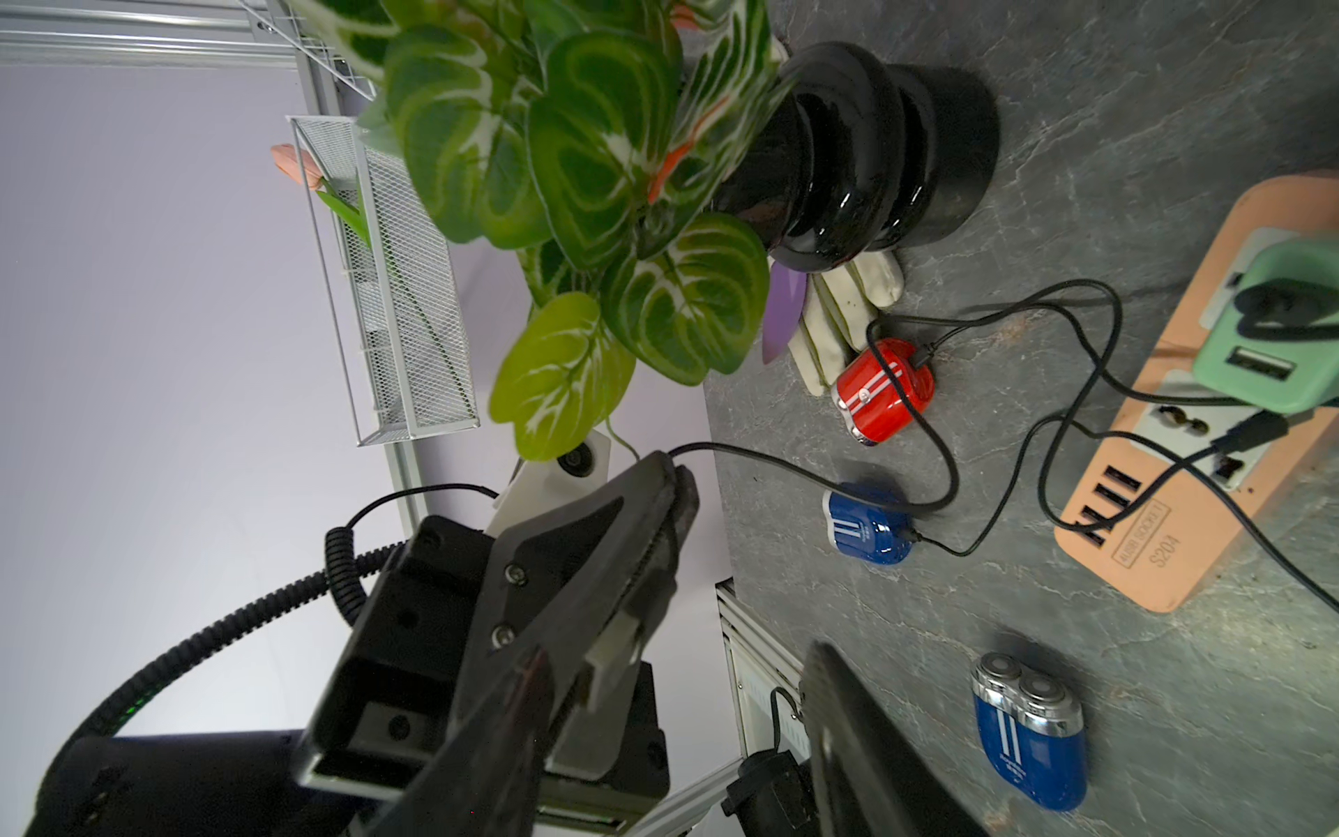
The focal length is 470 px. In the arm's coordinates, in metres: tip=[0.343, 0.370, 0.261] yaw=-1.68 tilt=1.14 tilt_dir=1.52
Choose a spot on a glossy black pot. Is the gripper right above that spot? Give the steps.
Glossy black pot: at (867, 167)
Where the gripper would land: (1213, 427)
Offset right in the image ≈ -0.133 m
Offset up in the image ≈ 0.074 m
Image right, in the arm's axes = (cos(yaw), sin(yaw)) = (cos(-1.68), sin(-1.68)) = (-0.109, -0.994)
Image up, in the arm's axes = (-sin(yaw), cos(yaw)) = (0.994, -0.109)
Move = offset right × image right + offset up × image up = -0.133 × (-0.109, -0.994) + 0.074 × (0.994, -0.109) = (0.088, 0.124) m
New position = tip + move = (0.343, 0.370) + (0.088, 0.124) = (0.431, 0.494) m
Length of the move = √(0.088² + 0.124²) = 0.152 m
Lined up (within 0.02 m)? 0.152 ≥ 0.02, so no
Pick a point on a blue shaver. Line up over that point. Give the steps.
Blue shaver: at (1029, 713)
Where the gripper would land: (1213, 427)
Offset right in the image ≈ -0.002 m
Offset up in the image ≈ -0.175 m
Image right, in the arm's axes = (cos(yaw), sin(yaw)) = (cos(-1.68), sin(-1.68)) = (-0.109, -0.994)
Image up, in the arm's axes = (-sin(yaw), cos(yaw)) = (0.994, -0.109)
Move = offset right × image right + offset up × image up = -0.002 × (-0.109, -0.994) + (-0.175) × (0.994, -0.109) = (-0.174, 0.021) m
New position = tip + move = (0.343, 0.370) + (-0.174, 0.021) = (0.169, 0.391) m
Length of the move = √((-0.174)² + 0.021²) = 0.175 m
Lined up before the move (within 0.02 m)? 0.175 ≥ 0.02, so no
